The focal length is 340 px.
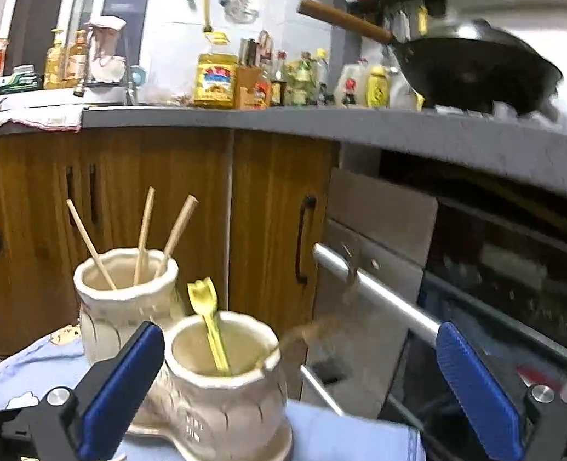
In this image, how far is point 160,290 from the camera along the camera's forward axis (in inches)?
8.54

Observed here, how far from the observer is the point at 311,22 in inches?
45.46

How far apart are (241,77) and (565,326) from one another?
124.4 centimetres

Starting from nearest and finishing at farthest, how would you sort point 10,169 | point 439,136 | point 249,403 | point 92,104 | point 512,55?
point 249,403 → point 439,136 → point 512,55 → point 10,169 → point 92,104

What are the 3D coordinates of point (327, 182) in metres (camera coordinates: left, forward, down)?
(-0.065, 0.491, -0.071)

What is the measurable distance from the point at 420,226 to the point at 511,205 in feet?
0.365

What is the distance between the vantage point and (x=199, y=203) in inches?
35.43

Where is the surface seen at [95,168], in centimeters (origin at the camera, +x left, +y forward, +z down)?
(47.2, 74.3, -15.6)

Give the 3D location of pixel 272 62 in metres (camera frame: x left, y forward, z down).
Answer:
(0.044, 1.101, -0.600)

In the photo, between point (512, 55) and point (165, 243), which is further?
point (165, 243)

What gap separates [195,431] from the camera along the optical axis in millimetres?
189

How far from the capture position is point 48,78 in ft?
3.290

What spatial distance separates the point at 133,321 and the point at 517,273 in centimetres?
30.4

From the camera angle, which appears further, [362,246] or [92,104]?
[92,104]

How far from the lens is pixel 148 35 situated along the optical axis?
4.065 ft

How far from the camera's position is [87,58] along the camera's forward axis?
0.899 m

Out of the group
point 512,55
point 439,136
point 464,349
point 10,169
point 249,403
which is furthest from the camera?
point 10,169

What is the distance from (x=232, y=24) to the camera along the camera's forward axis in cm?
124.5

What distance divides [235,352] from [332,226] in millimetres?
285

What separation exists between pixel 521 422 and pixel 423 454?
0.276 metres

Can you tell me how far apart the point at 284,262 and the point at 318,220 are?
0.501 ft

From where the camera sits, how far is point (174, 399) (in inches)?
7.63

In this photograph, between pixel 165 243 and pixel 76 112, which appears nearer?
pixel 76 112
